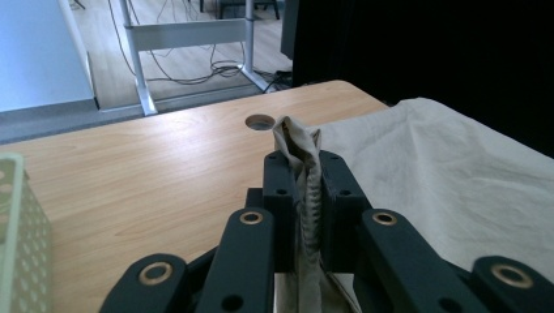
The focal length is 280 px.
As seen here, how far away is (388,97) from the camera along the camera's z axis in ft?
4.669

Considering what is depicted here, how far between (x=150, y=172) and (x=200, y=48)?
93.45 inches

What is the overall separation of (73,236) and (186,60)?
2220 mm

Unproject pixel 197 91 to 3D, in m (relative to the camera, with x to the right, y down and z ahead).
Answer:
(-0.520, -0.427, 1.865)

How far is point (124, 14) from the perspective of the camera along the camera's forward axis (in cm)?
150.9

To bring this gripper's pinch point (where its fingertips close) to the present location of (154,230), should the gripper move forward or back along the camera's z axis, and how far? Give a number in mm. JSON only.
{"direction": "forward", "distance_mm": 171}

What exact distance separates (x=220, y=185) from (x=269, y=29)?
10.327 feet

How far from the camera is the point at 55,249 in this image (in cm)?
26.0

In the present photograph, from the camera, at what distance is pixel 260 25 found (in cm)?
323.5

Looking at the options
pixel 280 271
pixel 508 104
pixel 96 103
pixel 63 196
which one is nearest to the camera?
pixel 280 271

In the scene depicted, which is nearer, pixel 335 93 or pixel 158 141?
pixel 158 141

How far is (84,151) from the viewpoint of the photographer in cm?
36.9

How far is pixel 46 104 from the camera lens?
4.777ft

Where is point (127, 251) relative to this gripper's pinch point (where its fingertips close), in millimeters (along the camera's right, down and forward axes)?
(-150, 81, 151)

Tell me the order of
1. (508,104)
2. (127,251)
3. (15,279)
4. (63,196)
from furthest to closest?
(508,104) → (63,196) → (127,251) → (15,279)

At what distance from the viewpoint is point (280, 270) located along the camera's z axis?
0.081m

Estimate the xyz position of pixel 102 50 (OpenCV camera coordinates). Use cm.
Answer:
(-142.2, -87.0, 229.4)

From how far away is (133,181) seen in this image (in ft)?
1.097

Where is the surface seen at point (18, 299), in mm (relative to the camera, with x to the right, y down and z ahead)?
(-152, 84, 166)

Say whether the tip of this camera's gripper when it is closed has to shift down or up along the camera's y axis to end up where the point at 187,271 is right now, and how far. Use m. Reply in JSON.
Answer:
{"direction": "down", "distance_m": 0.017}

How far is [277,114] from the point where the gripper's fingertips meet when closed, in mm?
377

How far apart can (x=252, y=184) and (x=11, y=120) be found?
1.698 meters

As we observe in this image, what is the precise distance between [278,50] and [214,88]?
97.7cm

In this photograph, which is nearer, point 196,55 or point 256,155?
point 256,155

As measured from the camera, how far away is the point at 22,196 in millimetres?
212

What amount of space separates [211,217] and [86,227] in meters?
0.121
